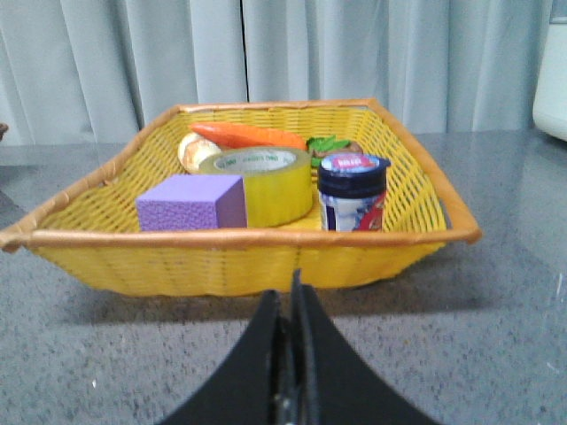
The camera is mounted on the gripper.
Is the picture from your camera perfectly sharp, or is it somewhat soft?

The picture is somewhat soft, with fine details blurred.

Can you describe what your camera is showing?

A yellow basket with a brownish rim sits on a speckled grey surface, holding a purple block, a greenish-yellow roll, a dark-topped container and a few other items, with my dark gripper in front.

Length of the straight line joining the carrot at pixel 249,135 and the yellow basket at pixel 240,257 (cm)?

27.5

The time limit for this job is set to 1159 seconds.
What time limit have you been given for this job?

1159 seconds

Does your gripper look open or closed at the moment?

It looks closed.

